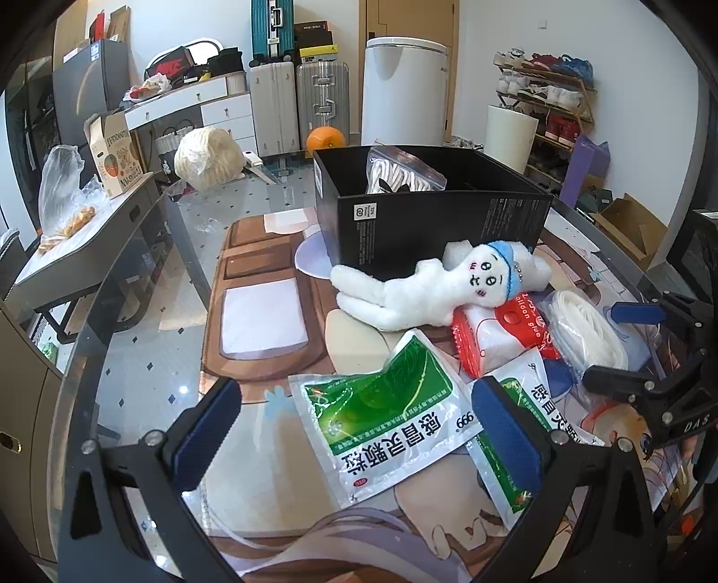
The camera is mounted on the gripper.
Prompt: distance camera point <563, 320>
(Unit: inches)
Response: Close to 5.9 inches.

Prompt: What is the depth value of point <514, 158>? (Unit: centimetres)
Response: Close to 32.6 centimetres.

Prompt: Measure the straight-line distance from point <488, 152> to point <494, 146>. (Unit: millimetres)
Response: About 17 millimetres, straight-line.

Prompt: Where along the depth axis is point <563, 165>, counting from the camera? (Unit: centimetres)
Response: It's roughly 113.6 centimetres from the lens.

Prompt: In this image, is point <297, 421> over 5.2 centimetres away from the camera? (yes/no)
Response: Yes.

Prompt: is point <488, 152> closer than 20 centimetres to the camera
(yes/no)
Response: No.

